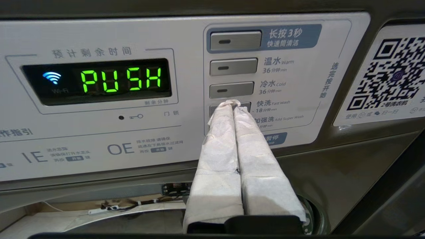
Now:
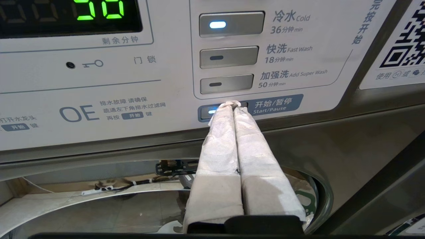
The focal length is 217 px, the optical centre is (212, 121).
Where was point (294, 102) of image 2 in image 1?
[280, 138]
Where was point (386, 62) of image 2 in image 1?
[351, 107]
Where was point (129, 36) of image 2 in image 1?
[162, 99]
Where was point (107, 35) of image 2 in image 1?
[148, 99]
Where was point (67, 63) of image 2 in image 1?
[119, 116]
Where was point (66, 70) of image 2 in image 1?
[117, 121]
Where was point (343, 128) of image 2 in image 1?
[325, 157]
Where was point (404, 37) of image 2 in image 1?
[361, 90]
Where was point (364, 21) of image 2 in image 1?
[325, 83]
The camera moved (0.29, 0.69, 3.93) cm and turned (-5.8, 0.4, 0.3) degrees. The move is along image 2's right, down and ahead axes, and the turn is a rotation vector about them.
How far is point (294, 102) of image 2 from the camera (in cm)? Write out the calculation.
In image 1: (280, 138)
Lens distortion: small
With the camera's turn undone = (280, 138) rotated by (5.8, -0.4, -0.3) degrees = (278, 116)
Parallax in x = 278 - 294 = -16 px
Pixels from centre = 278 - 212 = 66 px
Depth = (focal length * move right - pixels from centre * move ahead) / parallax = (217 * 0.29 - 66 * 3.93) / (-16) = (62.93 - 259.38) / (-16) = -196.45 / (-16) = 12.3 cm
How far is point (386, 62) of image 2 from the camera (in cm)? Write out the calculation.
In image 1: (351, 107)
Lens distortion: small
With the camera's turn undone = (351, 107) rotated by (5.8, -0.4, -0.3) degrees = (350, 84)
Parallax in x = 350 - 386 = -36 px
Pixels from centre = 350 - 212 = 138 px
Depth = (focal length * move right - pixels from centre * move ahead) / parallax = (217 * 0.29 - 138 * 3.93) / (-36) = (62.93 - 542.34) / (-36) = -479.41 / (-36) = 13.3 cm
